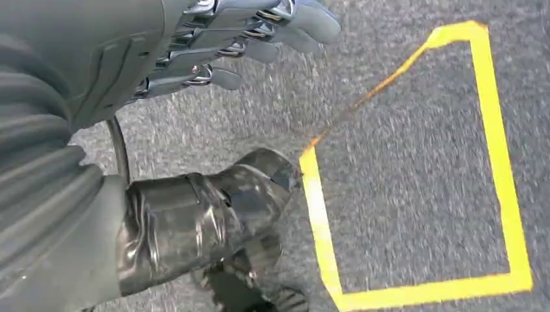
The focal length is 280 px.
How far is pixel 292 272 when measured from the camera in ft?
1.403

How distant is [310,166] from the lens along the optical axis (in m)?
0.406

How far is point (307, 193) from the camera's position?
410mm

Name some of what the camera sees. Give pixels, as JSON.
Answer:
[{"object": "yellow tape square", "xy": [499, 156]}]

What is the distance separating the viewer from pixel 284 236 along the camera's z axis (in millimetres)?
423
